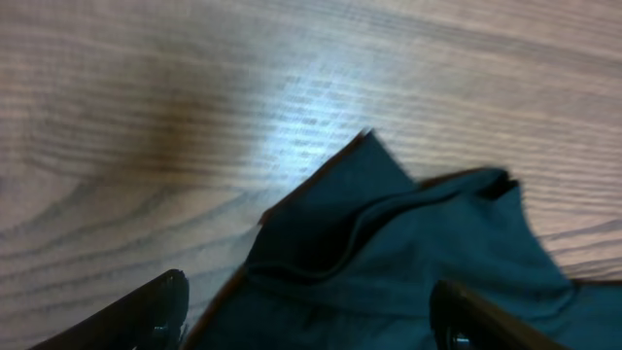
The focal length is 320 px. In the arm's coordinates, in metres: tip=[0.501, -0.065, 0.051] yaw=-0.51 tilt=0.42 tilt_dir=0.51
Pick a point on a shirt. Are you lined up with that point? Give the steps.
Shirt: pixel (389, 244)
Going straight down, the gripper lands at: (283, 235)
Offset right in the image ≈ 0.053 m
Offset up in the image ≈ -0.006 m
Image right, in the arm's axes = (cos(yaw), sin(yaw)) = (cos(-0.51), sin(-0.51)) = (0.873, -0.488)
Image up, in the arm's axes = (-sin(yaw), cos(yaw)) = (0.488, 0.873)
Move = offset right × image right + offset up × image up = 0.053 × (0.873, -0.488) + (-0.006) × (0.488, 0.873) = (0.043, -0.031) m
Target = tip + move = (0.501, -0.065) + (0.043, -0.031) = (0.544, -0.096) m
Length of the move = √(0.043² + (-0.031)²) = 0.053 m
Lined up (within 0.02 m)? 0.053 ≥ 0.02, so no
